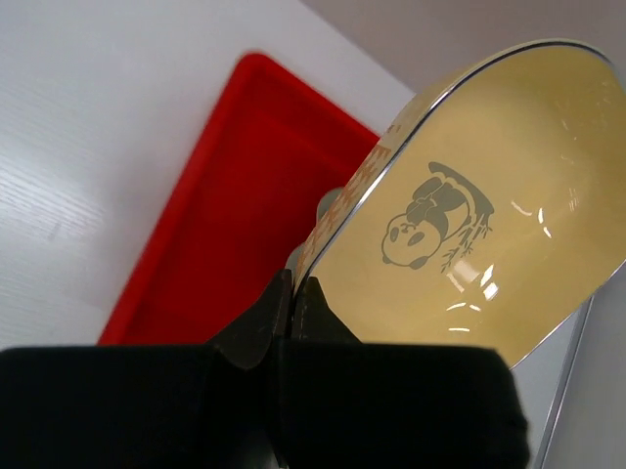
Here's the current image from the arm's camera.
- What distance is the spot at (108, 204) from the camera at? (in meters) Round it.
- Around 0.34 meters.
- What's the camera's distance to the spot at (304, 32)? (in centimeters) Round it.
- Around 42 centimeters.
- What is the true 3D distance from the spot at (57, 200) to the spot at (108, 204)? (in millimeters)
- Around 39 millimeters.
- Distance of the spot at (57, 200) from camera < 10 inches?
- Nope.
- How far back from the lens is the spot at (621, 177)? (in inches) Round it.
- Around 7 inches.
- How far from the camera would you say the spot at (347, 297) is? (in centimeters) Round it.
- Around 17 centimeters.
